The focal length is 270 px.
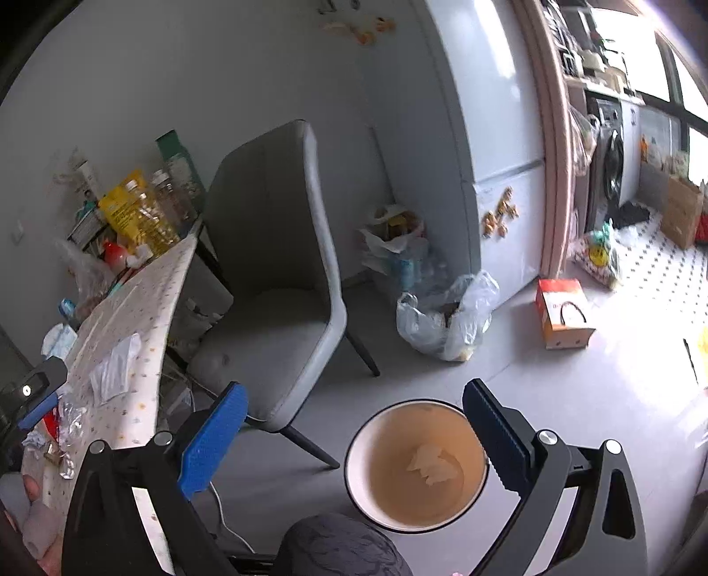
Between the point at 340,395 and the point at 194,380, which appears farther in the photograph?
the point at 340,395

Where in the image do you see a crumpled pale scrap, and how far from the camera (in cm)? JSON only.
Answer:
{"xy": [432, 463], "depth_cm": 53.9}

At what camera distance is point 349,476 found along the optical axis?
390 millimetres

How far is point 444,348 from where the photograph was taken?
0.902 metres

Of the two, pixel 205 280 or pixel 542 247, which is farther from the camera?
pixel 205 280

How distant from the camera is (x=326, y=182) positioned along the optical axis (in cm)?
105.0

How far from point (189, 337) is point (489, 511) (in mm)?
1417

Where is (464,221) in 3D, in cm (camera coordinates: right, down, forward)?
(35.8, -26.7, 80.6)

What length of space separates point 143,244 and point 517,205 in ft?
4.205

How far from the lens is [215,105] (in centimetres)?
71.9

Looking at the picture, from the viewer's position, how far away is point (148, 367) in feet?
0.826

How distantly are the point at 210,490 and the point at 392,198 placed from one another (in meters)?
1.495

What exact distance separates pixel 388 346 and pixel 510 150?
0.858 meters

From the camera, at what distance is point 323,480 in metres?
0.758

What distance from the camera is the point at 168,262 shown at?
0.508 meters

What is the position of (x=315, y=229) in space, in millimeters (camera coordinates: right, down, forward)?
(-80, -153, 544)

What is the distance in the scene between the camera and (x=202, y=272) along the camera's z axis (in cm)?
111.1
